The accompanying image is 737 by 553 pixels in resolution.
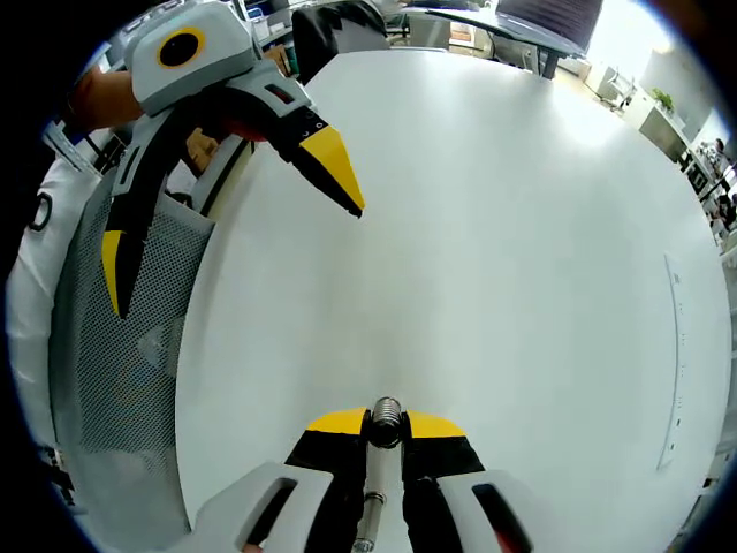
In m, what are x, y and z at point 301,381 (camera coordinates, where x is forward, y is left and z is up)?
(0.162, 0.056, -0.063)

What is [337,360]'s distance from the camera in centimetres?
16.5

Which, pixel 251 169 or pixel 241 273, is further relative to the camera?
pixel 251 169

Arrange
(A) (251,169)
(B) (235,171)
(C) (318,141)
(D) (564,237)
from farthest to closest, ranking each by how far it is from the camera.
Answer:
(B) (235,171) → (A) (251,169) → (D) (564,237) → (C) (318,141)

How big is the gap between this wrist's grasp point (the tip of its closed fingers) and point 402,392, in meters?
0.032

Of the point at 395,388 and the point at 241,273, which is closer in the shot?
the point at 395,388

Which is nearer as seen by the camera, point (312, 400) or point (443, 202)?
point (312, 400)

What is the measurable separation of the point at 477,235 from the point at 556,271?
0.078 m

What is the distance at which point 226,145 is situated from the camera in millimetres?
1191

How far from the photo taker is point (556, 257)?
171 mm

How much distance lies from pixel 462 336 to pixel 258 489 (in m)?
0.150

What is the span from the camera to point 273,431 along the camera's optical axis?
0.152 meters

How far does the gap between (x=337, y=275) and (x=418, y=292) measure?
61 millimetres

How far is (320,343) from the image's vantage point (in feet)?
0.554

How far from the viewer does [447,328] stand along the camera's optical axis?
0.164 metres

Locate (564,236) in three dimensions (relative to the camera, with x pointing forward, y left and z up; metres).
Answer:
(0.175, -0.173, 0.054)

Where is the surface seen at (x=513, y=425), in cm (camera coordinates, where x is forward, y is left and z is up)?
(13.9, -9.6, -9.4)

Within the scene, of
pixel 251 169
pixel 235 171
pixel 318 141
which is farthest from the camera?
pixel 235 171

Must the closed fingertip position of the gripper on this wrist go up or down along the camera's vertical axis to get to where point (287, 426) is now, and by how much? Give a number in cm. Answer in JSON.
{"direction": "down", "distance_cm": 3.6}

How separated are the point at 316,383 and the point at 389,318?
70mm

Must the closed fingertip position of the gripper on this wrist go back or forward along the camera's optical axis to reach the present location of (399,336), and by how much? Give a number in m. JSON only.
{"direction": "forward", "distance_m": 0.040}

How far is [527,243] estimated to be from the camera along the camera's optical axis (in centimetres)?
17.7

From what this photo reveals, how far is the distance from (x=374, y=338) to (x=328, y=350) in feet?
0.112

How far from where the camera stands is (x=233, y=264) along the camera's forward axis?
196 mm

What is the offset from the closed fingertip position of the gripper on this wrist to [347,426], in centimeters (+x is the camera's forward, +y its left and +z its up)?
(-4.0, 1.7, 1.0)

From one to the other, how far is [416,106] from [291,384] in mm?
334

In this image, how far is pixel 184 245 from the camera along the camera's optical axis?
0.196 m
